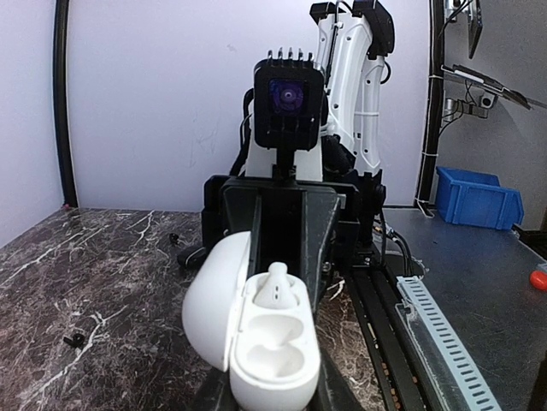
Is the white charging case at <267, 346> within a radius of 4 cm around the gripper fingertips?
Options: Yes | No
Yes

